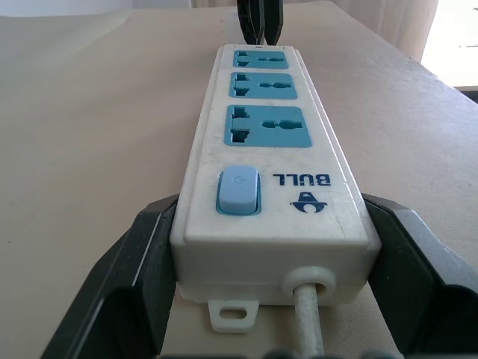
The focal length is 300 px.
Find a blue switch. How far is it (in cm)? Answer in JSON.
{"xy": [237, 196], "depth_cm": 8.2}
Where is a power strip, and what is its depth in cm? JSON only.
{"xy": [272, 220], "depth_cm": 8.0}
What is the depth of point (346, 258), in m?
0.077
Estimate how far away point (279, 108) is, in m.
0.132
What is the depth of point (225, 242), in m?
0.075
